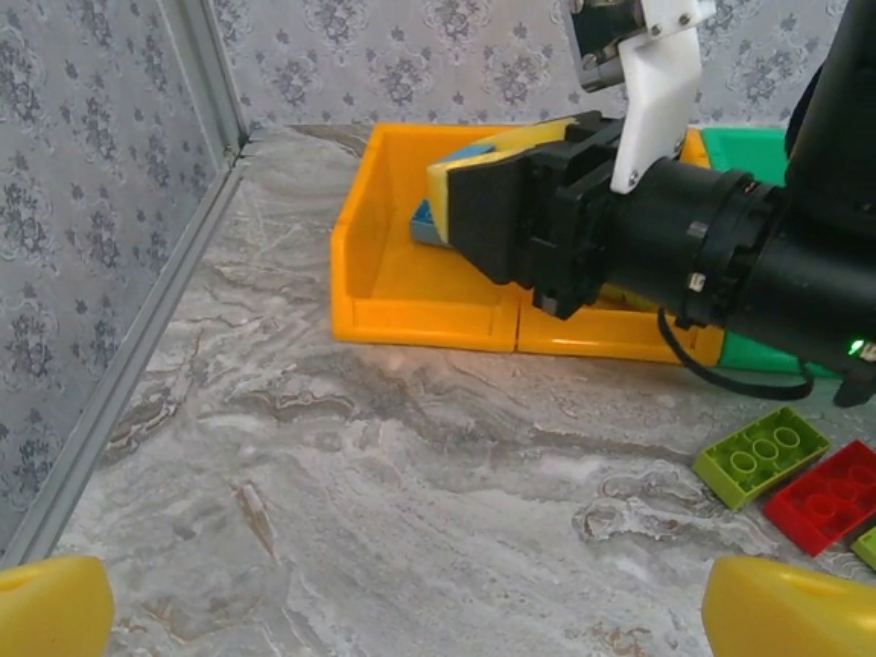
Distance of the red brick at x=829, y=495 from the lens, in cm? It's 30.6 centimeters away.
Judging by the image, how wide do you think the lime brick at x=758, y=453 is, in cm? Roughly 3.6 centimeters.
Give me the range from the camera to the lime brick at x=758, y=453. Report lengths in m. The lime brick at x=758, y=453 sits about 0.334 meters away.
